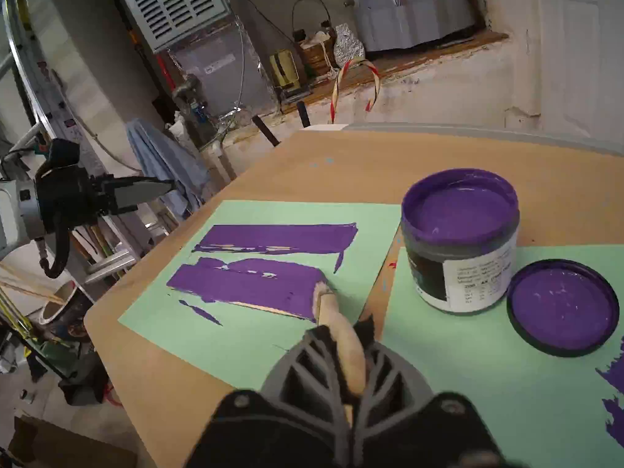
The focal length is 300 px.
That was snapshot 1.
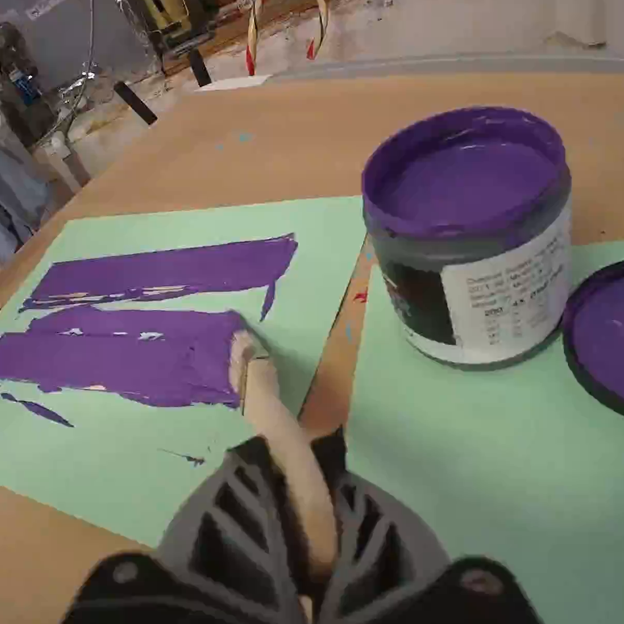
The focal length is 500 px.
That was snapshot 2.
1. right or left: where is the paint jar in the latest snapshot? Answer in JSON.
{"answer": "right"}
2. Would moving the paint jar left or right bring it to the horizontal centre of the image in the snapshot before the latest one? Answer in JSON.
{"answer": "left"}
